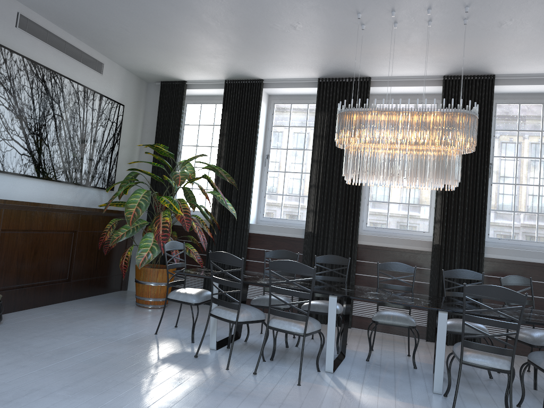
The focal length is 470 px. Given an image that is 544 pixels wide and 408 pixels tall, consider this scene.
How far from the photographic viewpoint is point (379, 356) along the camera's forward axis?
4.80 m

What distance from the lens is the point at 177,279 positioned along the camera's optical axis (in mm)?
7046

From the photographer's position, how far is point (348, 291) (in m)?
4.19

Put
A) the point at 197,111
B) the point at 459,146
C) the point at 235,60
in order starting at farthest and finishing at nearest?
1. the point at 197,111
2. the point at 235,60
3. the point at 459,146

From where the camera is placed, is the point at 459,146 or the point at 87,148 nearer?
the point at 459,146

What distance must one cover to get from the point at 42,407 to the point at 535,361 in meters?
3.37

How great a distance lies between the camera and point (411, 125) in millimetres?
4159

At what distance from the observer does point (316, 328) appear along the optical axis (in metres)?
3.95

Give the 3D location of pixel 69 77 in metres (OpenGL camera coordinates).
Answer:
(-2.50, 1.33, -5.81)

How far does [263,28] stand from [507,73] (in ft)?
9.89

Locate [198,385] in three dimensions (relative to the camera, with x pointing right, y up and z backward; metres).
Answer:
(-0.54, -1.47, -3.46)

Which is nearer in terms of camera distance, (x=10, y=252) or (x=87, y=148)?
(x=10, y=252)

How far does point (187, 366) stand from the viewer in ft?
12.7

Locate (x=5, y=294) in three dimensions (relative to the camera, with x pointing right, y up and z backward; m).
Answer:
(-2.86, -1.17, -5.04)

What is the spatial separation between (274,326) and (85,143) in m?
3.77

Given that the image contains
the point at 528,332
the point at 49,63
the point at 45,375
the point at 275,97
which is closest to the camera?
the point at 45,375

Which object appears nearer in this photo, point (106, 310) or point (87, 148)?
point (106, 310)

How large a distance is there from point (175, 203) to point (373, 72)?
304 centimetres

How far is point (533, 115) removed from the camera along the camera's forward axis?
5.97 meters

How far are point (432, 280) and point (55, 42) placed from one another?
17.5 ft

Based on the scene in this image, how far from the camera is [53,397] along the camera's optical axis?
300 cm

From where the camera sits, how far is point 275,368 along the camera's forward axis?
406 cm

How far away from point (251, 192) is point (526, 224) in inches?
141
